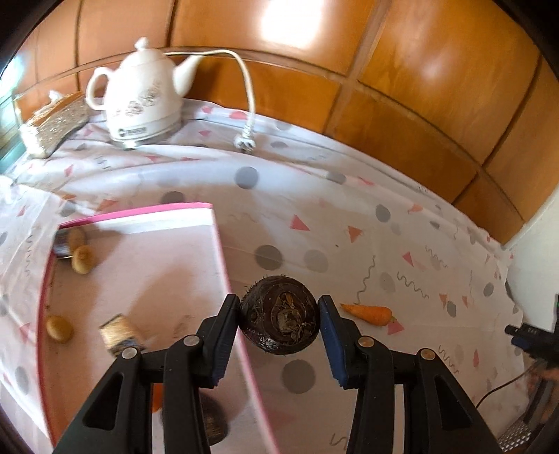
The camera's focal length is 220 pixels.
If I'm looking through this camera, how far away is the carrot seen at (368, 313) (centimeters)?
about 19.8 centimeters

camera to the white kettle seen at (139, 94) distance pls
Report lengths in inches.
about 8.5 inches

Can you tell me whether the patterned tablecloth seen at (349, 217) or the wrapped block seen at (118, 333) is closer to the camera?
the wrapped block

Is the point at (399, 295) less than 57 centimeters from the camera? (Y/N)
Y

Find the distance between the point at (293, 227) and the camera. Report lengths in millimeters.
about 252 millimeters

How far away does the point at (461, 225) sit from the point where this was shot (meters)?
about 0.408 meters

